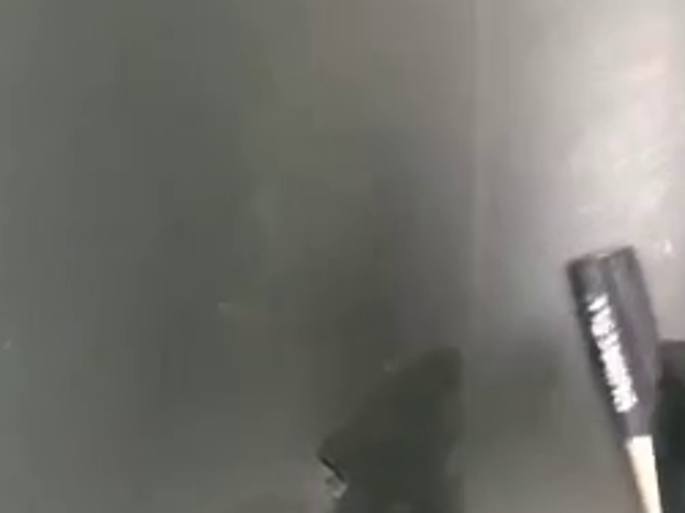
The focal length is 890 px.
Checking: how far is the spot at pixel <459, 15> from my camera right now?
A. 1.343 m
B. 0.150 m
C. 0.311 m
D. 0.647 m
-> B
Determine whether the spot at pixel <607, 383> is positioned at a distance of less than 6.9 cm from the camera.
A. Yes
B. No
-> B
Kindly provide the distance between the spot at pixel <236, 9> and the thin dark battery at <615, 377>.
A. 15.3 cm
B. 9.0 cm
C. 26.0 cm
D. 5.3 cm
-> B
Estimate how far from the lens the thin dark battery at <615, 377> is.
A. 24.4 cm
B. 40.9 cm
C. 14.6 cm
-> C
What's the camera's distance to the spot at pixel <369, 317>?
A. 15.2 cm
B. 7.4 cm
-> A
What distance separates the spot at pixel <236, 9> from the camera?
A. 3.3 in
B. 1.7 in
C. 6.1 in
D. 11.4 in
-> C
